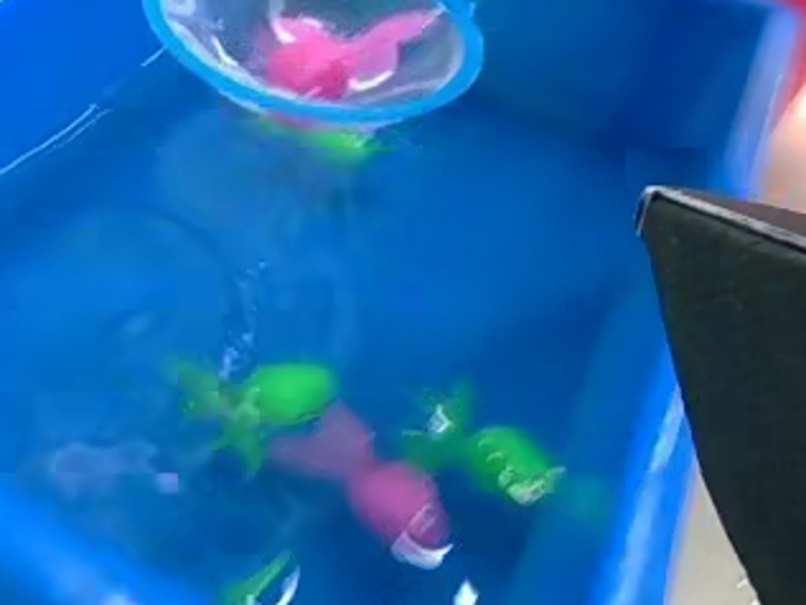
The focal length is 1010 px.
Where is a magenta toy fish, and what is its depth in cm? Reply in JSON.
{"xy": [392, 496], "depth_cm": 21.4}
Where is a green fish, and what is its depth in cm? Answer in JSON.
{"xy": [286, 395], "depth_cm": 23.2}
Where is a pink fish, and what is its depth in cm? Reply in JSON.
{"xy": [329, 59], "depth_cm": 26.1}
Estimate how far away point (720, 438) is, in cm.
8.5
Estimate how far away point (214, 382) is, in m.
0.23
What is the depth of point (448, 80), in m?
0.23
